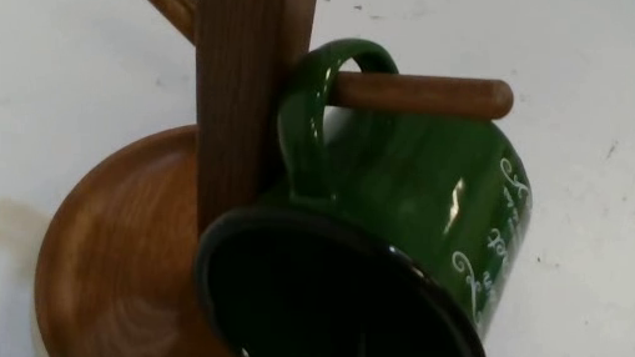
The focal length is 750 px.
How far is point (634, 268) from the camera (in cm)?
37.4
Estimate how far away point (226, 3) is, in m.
0.180
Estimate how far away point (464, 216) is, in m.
0.210
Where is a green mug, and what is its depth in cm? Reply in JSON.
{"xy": [381, 249], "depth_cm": 18.7}
